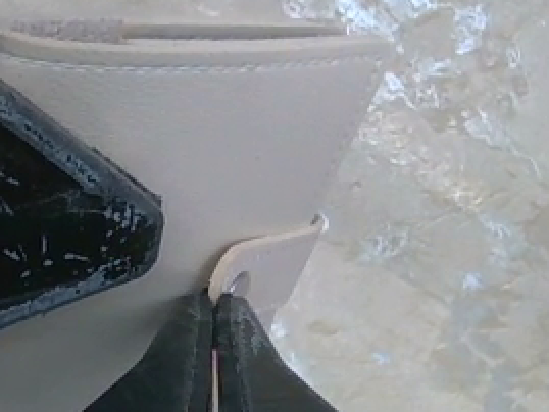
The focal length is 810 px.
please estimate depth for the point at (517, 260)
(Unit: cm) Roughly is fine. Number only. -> 37
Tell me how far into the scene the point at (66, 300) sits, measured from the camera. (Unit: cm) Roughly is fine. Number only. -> 11
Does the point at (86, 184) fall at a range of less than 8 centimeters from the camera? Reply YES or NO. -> NO.
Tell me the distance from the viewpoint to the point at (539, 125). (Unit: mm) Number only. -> 363
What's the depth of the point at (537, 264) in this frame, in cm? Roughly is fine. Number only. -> 38
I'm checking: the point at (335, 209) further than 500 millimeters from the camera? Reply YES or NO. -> NO.
